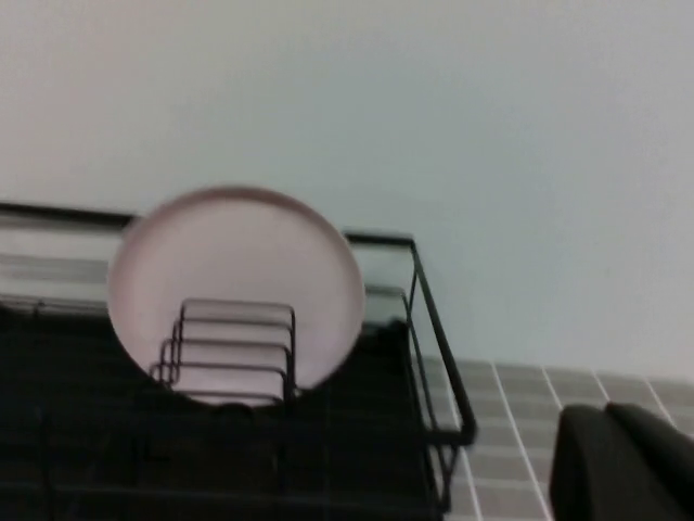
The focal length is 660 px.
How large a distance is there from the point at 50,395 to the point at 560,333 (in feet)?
1.410

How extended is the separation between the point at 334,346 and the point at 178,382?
11.5 centimetres

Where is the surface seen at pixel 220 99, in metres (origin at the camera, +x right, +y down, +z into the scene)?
(-0.097, -0.138, 0.518)

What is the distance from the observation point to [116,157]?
0.544 m

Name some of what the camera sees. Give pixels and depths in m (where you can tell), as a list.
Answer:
- rack [434,327]
- plate [233,262]: 0.482 m

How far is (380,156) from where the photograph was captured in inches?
21.07

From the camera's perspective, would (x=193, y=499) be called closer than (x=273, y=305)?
Yes

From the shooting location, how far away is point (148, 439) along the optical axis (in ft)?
1.411

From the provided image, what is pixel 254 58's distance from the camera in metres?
0.502

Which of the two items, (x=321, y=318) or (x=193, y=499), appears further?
(x=321, y=318)

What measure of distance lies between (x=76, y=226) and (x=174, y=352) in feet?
0.576

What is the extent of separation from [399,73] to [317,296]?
0.598 ft

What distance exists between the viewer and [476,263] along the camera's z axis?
1.885ft

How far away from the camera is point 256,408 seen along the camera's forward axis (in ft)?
1.522

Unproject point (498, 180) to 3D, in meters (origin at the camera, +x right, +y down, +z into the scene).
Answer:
(0.126, -0.077, 0.541)

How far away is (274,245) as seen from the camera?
47.9 centimetres

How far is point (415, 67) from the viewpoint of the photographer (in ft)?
1.648
